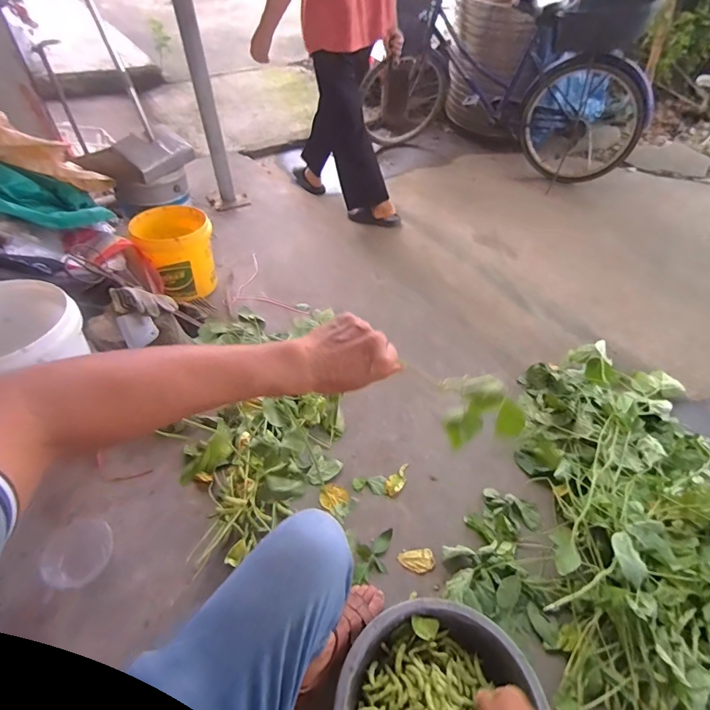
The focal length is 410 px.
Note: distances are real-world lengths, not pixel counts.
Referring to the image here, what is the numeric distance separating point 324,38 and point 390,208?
730mm

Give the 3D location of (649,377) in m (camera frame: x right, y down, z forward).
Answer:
(0.963, 0.073, 1.355)

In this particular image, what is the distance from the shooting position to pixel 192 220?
1.59 meters

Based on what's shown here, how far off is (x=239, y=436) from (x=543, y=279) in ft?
4.79

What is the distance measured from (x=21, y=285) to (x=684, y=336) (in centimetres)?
198.1

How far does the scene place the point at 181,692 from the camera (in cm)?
41.0

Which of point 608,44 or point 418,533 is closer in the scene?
point 418,533

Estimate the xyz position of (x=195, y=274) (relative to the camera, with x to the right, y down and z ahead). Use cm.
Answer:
(-58.2, -29.6, 151.4)

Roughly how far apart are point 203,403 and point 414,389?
0.88 metres

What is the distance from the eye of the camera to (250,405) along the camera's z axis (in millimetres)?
1164

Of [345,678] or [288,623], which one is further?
[345,678]

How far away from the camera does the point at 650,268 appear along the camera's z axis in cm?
192.8

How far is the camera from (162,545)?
0.93 meters

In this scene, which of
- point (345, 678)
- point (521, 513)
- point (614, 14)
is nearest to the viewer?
point (345, 678)

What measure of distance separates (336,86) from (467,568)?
191.5cm

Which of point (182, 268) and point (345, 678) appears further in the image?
point (182, 268)

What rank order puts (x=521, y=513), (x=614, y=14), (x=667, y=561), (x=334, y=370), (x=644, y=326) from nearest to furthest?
(x=334, y=370)
(x=667, y=561)
(x=521, y=513)
(x=644, y=326)
(x=614, y=14)

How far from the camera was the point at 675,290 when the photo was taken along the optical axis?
1813mm

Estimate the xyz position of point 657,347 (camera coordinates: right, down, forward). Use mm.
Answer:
(1026, -26, 1405)

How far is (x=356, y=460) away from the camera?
43.53 inches

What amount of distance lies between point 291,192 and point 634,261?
1819 millimetres

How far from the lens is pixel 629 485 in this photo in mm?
956

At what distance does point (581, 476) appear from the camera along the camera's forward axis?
1036 millimetres
